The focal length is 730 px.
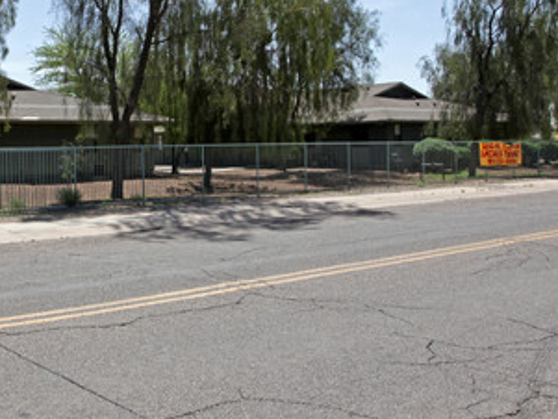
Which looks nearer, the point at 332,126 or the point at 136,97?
the point at 136,97

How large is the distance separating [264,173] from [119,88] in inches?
234

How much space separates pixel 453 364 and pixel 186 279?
4.13 meters

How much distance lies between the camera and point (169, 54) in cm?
2395

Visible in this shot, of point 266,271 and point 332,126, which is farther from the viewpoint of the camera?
point 332,126

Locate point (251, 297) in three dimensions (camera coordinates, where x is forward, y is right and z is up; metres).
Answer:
(8.06, -0.32, -0.95)

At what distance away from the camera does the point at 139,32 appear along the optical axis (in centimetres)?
2246

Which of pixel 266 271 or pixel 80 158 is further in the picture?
pixel 80 158

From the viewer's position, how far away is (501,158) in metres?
34.4

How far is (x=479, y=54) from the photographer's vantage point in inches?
1479

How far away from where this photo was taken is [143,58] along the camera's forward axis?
874 inches

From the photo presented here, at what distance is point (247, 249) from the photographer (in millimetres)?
12154

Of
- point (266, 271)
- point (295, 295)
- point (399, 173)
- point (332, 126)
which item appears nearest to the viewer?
point (295, 295)

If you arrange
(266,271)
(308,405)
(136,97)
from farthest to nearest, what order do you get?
(136,97)
(266,271)
(308,405)

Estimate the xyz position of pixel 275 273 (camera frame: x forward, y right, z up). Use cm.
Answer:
(965, -7, -82)

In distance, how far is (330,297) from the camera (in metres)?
8.12

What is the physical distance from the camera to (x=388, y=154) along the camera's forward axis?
93.8 ft

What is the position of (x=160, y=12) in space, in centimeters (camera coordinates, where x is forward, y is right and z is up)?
(2219, -372, 622)

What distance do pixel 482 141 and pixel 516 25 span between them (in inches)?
260

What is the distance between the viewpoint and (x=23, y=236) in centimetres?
1374

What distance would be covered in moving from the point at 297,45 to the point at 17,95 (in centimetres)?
1383

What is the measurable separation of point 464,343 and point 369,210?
14.1 m

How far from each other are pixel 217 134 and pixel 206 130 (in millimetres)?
574
